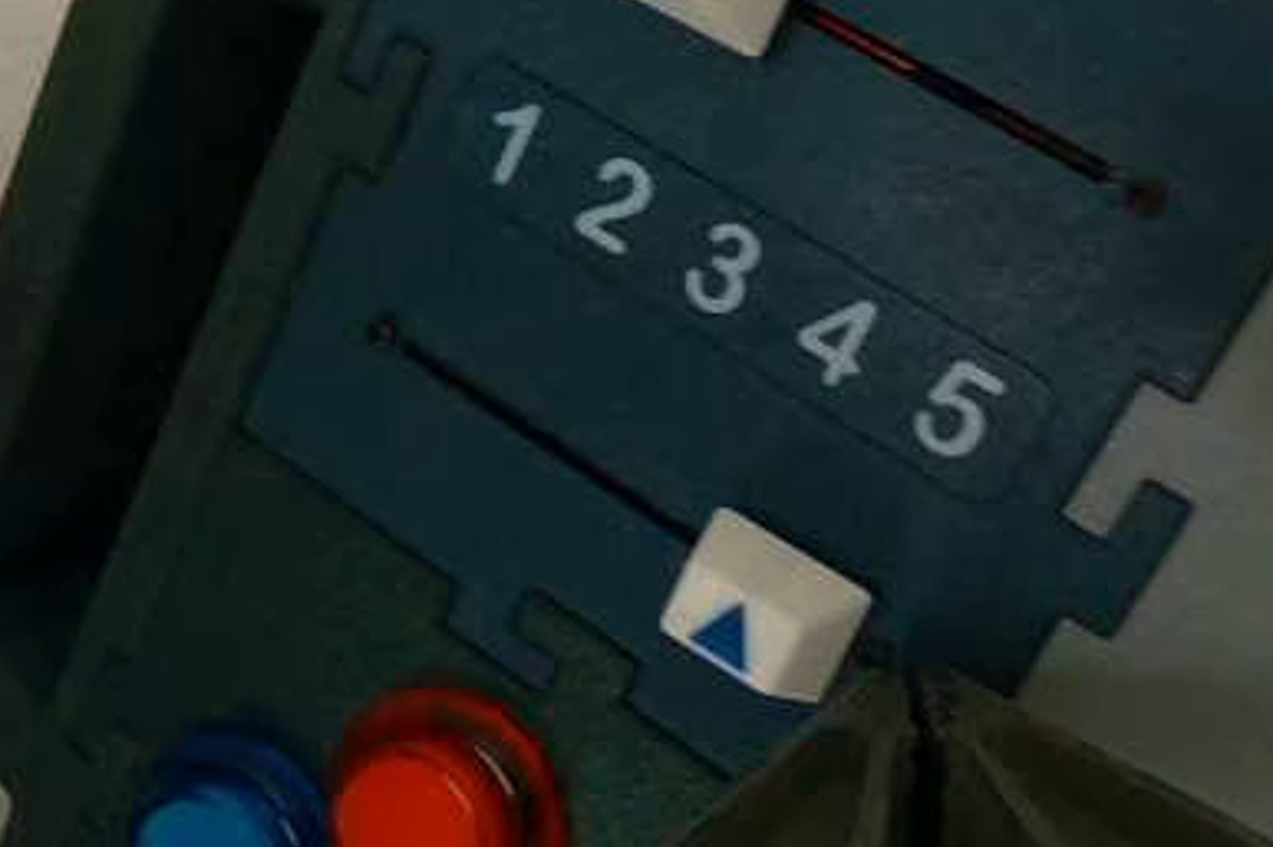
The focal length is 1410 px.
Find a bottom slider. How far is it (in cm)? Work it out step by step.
Location: (760, 608)
Edges: (683, 565), (842, 658)
Span in pixels = √((842 - 683)² + (658 - 565)²) = 184 px
True span ≈ 1.9 cm
Depth = focal length × true span / span in pixels = 1410 × 1.9 / 184 = 14.6 cm
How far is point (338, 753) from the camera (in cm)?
17.3
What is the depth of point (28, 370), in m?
0.19
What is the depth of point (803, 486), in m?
0.15
